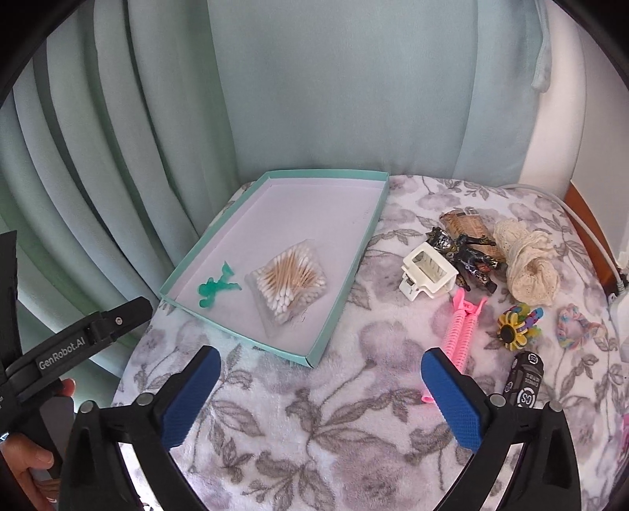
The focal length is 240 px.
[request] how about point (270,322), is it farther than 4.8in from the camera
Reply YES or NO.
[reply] YES
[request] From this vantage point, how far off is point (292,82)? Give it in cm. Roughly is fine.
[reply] around 27cm
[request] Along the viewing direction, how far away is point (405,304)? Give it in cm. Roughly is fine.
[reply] around 22cm
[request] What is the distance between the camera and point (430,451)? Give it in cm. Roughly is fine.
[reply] around 13cm
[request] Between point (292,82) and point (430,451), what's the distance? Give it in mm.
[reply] around 454mm
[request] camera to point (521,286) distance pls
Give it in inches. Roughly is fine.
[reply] around 7in
